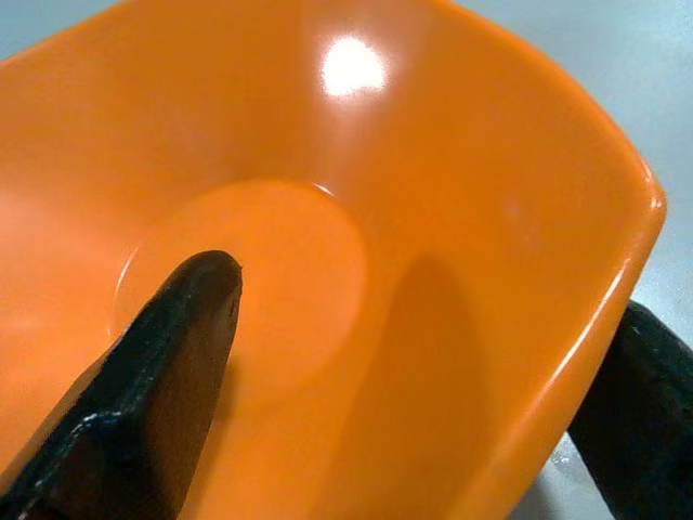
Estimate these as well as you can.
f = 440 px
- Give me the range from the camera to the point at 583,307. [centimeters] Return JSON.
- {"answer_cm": 6.7}
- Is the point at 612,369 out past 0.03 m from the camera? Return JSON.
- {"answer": true}
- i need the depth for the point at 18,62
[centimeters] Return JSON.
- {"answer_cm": 14.3}
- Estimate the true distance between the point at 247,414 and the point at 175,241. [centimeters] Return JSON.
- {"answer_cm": 6.9}
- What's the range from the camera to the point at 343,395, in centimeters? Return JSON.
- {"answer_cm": 11.3}
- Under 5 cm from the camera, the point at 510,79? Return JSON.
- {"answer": false}
